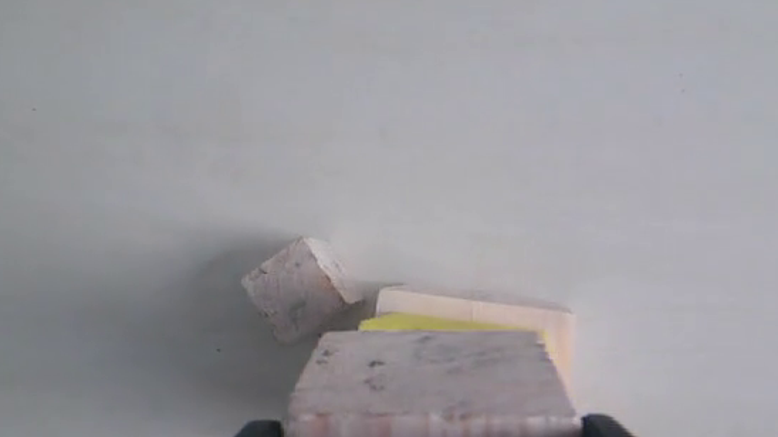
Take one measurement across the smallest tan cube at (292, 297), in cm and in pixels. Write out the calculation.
True size: about 4.4 cm
Opposite edges: (266, 317), (338, 264)
Apparent size = sqrt((338 - 266)^2 + (317 - 264)^2) = 89 px
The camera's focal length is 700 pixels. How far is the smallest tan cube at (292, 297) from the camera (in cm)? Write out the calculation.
Distance = focal length * true size / apparent size = 700 * 4.4 / 89 = 34.6 cm
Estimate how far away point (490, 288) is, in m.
0.36
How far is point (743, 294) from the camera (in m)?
0.33
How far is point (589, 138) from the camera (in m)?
0.35
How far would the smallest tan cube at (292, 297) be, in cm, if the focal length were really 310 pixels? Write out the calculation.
Distance = focal length * true size / apparent size = 310 * 4.4 / 89 = 15.3 cm
